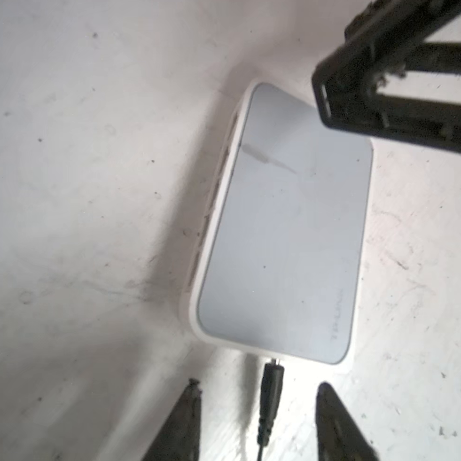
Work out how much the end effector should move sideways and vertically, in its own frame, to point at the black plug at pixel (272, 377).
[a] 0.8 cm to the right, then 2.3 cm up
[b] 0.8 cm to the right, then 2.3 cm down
[b] 0.8 cm to the right, then 2.3 cm down
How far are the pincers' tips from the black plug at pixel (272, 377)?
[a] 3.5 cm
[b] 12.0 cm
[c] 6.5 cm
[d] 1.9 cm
[a] 3.5 cm
